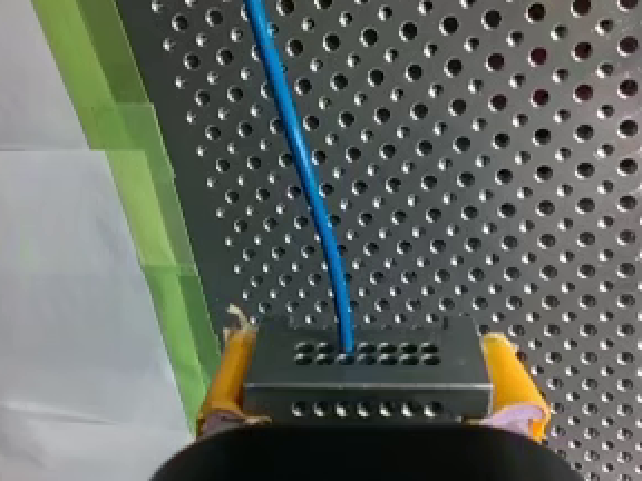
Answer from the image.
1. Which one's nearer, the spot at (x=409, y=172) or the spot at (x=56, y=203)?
The spot at (x=409, y=172)
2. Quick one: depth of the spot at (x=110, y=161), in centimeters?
About 42.2 centimetres
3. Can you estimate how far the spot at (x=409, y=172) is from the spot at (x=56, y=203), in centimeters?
About 23.8 centimetres
